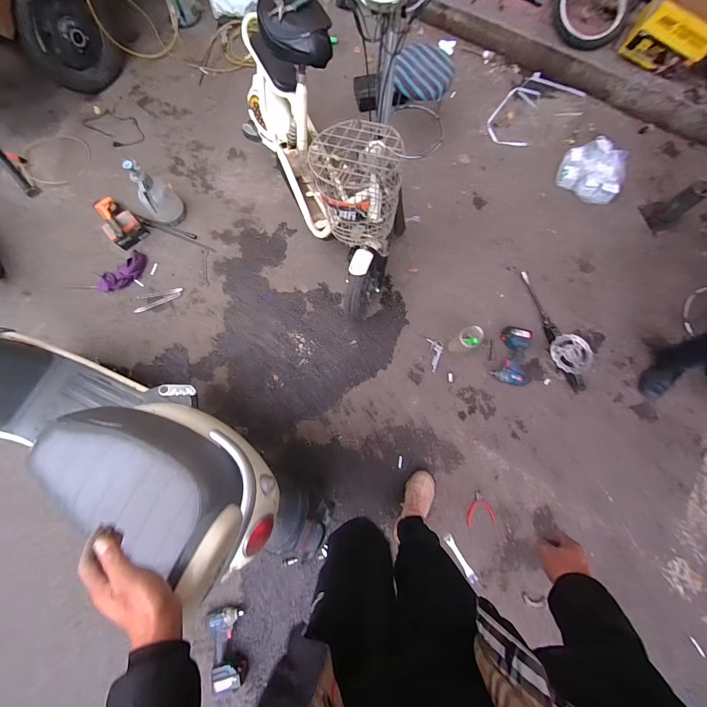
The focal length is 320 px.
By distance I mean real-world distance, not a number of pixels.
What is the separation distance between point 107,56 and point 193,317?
1.529 m

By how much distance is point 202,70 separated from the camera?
1784mm

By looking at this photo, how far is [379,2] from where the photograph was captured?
0.652 meters

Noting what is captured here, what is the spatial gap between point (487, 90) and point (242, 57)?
135.4 centimetres

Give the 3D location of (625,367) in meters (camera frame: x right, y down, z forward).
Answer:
(1.286, 0.064, 1.496)

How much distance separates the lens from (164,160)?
1.737 metres

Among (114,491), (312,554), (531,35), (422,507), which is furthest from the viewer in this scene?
(531,35)

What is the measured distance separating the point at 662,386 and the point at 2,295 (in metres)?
3.071

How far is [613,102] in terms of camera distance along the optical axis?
160.3cm

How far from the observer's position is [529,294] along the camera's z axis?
1533 millimetres

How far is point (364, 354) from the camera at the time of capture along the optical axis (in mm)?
1471

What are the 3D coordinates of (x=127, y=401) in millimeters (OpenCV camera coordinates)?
(-785, 165, 1101)

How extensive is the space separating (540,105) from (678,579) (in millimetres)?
2292

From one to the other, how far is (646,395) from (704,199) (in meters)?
0.940

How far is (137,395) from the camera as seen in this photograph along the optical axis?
1.108m

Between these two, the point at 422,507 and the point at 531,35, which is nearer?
the point at 422,507

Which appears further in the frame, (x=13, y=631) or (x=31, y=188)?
(x=31, y=188)

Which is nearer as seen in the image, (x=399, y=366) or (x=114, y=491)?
(x=114, y=491)

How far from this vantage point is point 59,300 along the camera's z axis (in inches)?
60.96

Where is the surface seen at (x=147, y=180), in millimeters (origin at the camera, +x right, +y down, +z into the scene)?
(-911, -765, 1399)

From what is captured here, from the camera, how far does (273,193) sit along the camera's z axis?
164.5cm

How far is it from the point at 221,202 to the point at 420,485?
65.28 inches

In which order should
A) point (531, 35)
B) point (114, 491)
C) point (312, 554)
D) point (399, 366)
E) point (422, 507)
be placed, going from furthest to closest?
point (531, 35), point (399, 366), point (422, 507), point (312, 554), point (114, 491)
